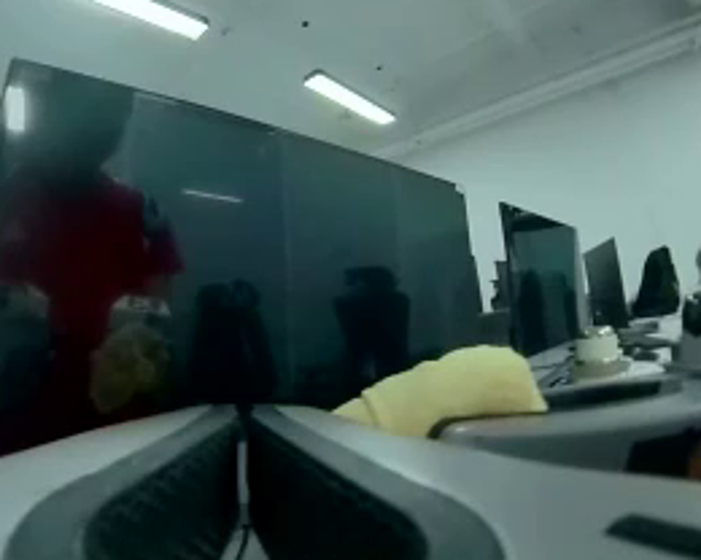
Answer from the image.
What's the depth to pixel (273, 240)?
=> Somewhere near 38.8 cm.
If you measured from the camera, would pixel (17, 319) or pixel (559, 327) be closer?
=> Pixel (17, 319), by the look of it.
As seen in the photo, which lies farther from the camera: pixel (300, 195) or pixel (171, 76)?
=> Looks like pixel (171, 76).
